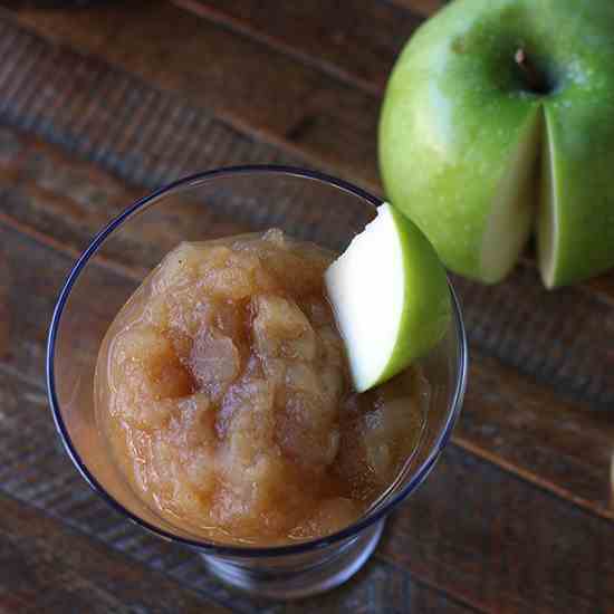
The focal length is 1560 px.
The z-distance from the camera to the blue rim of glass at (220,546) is 31.5 cm.
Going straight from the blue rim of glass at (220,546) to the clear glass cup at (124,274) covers 7.9 cm.
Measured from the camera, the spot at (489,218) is 38.3 cm away.
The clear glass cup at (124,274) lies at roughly 36.5 cm from the camera.
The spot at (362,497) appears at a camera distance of 32.9 cm.
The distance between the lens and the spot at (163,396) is 32.6 cm.
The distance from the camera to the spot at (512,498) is 39.2 cm.
